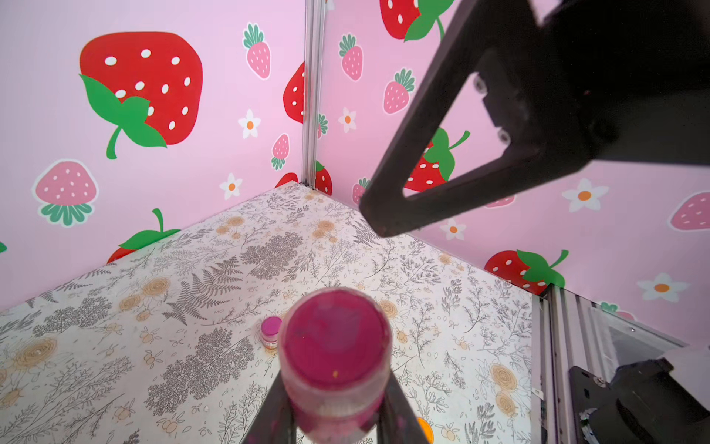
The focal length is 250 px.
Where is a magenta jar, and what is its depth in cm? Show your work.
Position in the image: (336, 332)
Edges: (280, 365), (389, 365)
Size in the image = 389 − 280 = 109 px
Actual size ≈ 2.8 cm
Distance from the camera = focal length × actual size ÷ size in the image = 250 × 2.8 ÷ 109 = 6.4 cm
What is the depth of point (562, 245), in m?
0.509
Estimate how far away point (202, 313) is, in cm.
40.2
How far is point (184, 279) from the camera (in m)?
0.449
